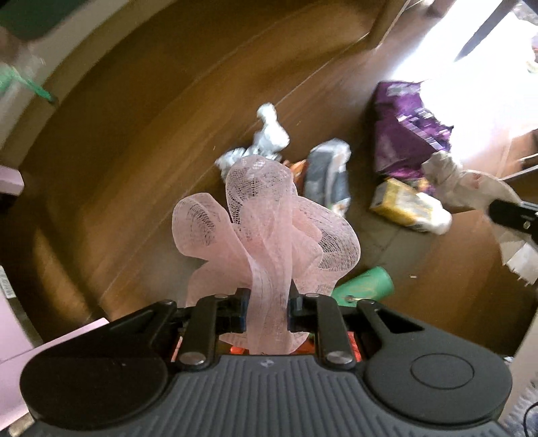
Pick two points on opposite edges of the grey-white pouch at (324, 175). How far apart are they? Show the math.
True size ≈ 5.7 cm
Edge pixels: (305, 174), (348, 177)
Apparent size = √((348 − 305)² + (177 − 174)²) = 43 px
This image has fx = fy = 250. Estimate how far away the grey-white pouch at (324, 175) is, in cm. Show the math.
Distance = focal length × true size ÷ apparent size = 250 × 5.7 ÷ 43 = 33.1 cm
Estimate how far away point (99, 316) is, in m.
0.357
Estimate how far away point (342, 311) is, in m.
0.100
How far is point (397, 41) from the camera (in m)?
0.389
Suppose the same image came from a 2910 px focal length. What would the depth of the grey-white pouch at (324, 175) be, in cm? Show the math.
Distance = focal length × true size ÷ apparent size = 2910 × 5.7 ÷ 43 = 385.7 cm
